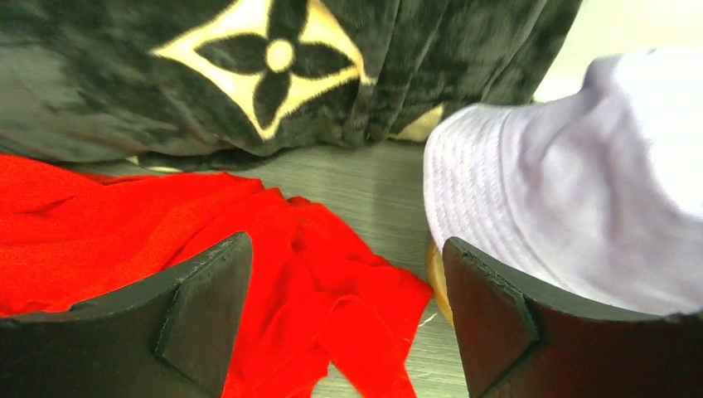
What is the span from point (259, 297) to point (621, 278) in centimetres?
22.1

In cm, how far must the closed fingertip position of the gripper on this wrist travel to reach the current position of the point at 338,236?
18.5

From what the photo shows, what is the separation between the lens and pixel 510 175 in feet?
0.68

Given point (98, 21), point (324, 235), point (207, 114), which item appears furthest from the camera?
point (324, 235)

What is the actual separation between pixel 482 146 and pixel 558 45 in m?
0.17

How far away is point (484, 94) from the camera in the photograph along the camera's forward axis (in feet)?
1.09

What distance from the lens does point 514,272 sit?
10.0cm

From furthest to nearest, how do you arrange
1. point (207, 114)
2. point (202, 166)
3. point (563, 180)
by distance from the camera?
point (202, 166) → point (207, 114) → point (563, 180)

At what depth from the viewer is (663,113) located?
14.6 centimetres

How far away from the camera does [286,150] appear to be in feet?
1.27

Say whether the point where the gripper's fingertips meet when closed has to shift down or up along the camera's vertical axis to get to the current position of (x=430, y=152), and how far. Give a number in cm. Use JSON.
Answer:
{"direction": "up", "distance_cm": 5.0}

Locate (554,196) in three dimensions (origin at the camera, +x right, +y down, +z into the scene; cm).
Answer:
(10.5, -0.3, 18.4)

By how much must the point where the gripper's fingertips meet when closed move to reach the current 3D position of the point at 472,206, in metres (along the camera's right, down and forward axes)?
(0.076, -0.014, 0.066)

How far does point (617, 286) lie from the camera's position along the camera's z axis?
0.579ft

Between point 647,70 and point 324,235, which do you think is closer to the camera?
point 647,70

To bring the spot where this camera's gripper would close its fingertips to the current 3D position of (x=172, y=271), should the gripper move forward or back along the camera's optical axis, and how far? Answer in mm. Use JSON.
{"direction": "back", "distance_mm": 49}

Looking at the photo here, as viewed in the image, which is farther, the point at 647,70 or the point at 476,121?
the point at 476,121

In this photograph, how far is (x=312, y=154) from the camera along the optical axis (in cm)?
39.3

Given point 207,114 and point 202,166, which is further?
point 202,166

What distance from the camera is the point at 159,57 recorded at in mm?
234

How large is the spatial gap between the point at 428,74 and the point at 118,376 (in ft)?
0.93

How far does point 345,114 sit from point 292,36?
3.30 inches

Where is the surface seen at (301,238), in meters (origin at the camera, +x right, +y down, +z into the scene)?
(-0.040, 0.029, 0.285)

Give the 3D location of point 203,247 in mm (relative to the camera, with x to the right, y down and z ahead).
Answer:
(-107, 33, 258)

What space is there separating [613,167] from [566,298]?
0.357ft

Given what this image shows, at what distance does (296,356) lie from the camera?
0.26 m

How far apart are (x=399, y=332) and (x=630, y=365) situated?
27.5 centimetres
